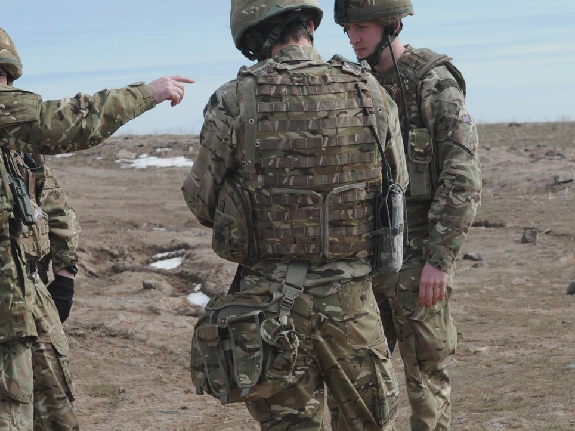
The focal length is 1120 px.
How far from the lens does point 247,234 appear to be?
3.83 m

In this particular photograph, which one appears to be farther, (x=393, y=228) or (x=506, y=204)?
(x=506, y=204)

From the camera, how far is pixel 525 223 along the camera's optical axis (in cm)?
1615

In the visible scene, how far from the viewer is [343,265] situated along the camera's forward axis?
386cm

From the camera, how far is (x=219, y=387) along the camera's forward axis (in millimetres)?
3799

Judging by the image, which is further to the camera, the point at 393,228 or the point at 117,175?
the point at 117,175

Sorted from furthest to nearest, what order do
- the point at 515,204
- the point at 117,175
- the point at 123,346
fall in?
the point at 117,175
the point at 515,204
the point at 123,346

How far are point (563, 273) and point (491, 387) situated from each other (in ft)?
15.3

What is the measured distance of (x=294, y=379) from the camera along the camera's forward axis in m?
3.73

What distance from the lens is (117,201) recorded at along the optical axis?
20.4 m

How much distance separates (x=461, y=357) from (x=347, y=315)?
5.36m

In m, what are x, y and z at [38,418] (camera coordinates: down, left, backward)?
(0.87, 1.07, -4.68)

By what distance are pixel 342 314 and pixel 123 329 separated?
6968 millimetres

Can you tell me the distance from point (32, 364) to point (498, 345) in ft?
18.3

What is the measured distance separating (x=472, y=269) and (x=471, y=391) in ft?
16.7

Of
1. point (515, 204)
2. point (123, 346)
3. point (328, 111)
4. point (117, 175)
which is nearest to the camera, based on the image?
point (328, 111)

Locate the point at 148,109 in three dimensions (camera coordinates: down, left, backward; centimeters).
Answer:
(-39, 51, -409)

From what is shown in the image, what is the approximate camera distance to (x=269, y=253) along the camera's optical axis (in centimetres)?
382

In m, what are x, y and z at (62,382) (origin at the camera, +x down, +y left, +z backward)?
(0.72, 0.96, -4.71)

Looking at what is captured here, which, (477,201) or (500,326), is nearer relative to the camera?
(477,201)

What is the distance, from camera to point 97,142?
4028 millimetres

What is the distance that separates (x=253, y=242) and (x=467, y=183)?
49.2 inches

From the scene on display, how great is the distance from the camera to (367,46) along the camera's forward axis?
4.91m
